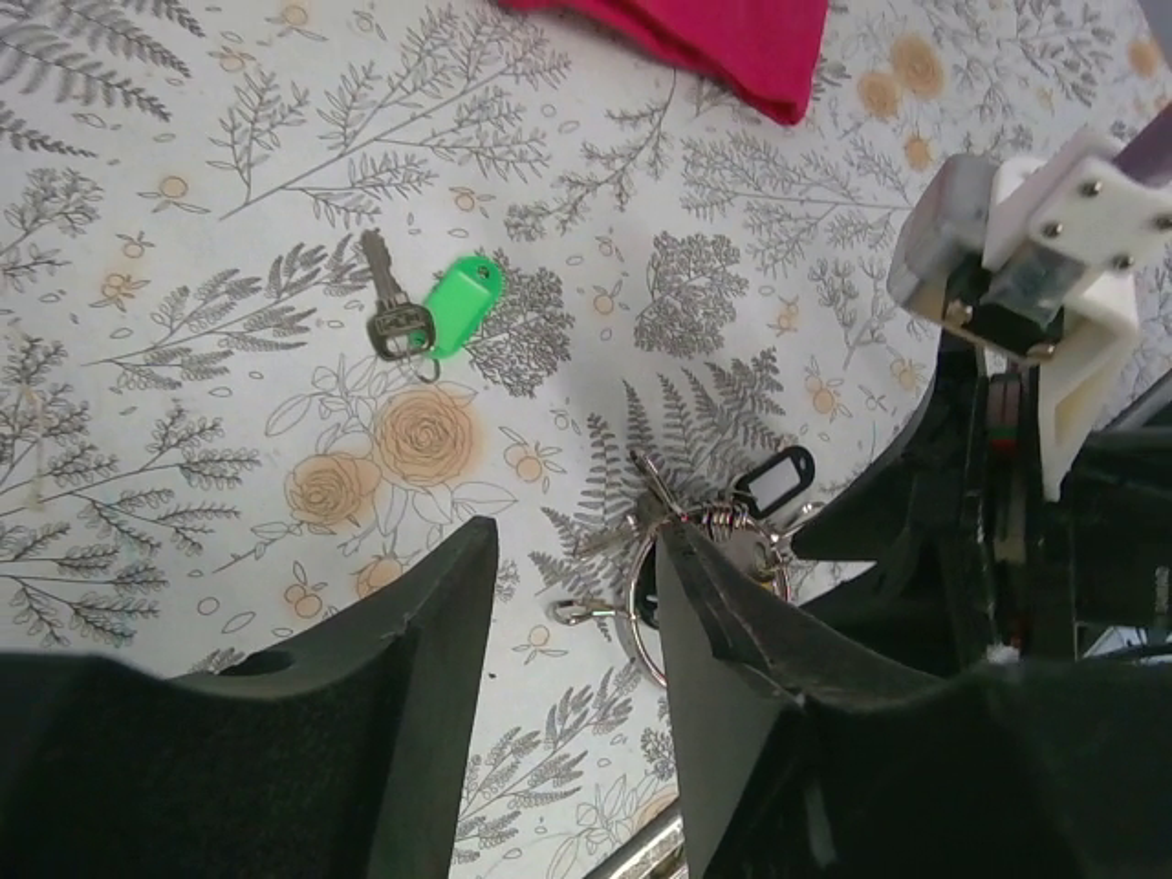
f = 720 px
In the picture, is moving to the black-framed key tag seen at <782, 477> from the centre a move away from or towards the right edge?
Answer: towards
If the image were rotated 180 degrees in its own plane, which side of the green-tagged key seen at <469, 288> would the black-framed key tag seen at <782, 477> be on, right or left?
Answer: left
